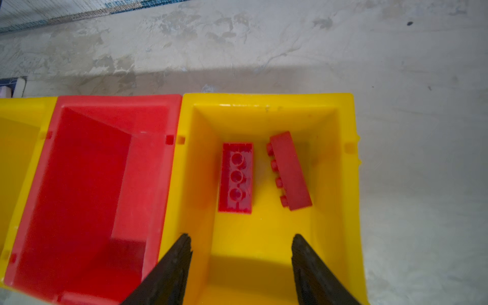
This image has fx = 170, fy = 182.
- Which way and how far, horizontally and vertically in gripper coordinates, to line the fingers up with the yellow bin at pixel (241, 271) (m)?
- Shift 0.002 m to the right and 0.085 m down.
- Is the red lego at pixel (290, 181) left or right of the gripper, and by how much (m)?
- Approximately 0.044 m to the right.
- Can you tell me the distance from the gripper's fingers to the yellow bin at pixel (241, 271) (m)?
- My estimate: 0.093 m.
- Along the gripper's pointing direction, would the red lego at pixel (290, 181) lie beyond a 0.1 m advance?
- No.
